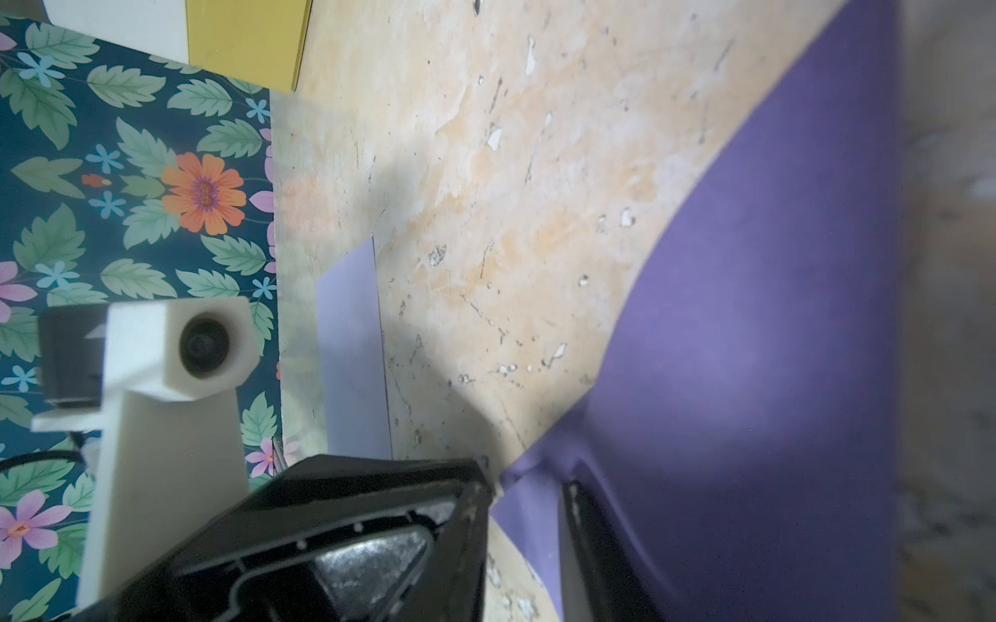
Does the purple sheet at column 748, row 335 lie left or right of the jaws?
right

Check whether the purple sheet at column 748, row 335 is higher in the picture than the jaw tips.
yes

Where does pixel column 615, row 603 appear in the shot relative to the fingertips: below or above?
below

